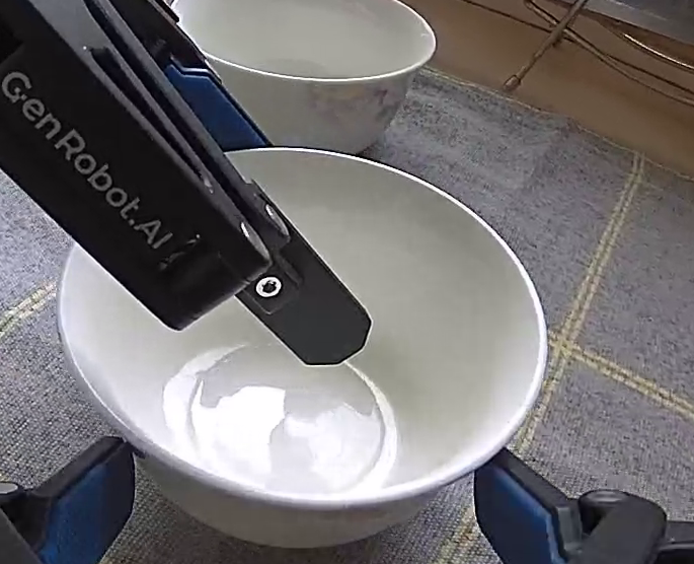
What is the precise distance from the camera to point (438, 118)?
13.95 inches

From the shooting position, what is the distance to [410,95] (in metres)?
0.365

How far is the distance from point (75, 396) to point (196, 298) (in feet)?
0.404

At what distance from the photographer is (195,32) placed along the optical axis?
0.304m

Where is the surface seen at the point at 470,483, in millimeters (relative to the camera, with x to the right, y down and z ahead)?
(36, 58, 210)

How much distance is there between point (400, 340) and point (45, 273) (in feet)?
0.439

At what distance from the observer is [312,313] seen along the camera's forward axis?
0.454 feet

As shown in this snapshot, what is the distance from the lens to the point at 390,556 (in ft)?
0.626

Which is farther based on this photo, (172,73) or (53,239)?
(53,239)

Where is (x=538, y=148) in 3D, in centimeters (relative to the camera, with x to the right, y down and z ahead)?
(9.1, -6.3, 34.6)

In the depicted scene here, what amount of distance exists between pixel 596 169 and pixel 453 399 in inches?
8.96

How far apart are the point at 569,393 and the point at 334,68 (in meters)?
0.186

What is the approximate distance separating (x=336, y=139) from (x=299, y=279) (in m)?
0.167

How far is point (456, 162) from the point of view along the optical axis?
0.328 metres

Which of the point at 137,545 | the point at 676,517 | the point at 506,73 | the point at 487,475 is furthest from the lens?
the point at 506,73

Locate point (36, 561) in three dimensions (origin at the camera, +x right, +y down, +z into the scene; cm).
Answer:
(-3.3, 3.1, 7.3)

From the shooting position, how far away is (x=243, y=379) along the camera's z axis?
6.67 inches

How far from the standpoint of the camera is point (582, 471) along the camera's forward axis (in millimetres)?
219

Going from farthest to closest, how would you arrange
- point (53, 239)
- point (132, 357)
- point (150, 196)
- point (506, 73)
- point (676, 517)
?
point (506, 73) → point (53, 239) → point (676, 517) → point (132, 357) → point (150, 196)

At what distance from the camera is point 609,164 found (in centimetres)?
35.6

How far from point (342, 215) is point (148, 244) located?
0.087 m

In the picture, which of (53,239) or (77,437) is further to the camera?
(53,239)

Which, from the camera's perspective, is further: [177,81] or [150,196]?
[177,81]
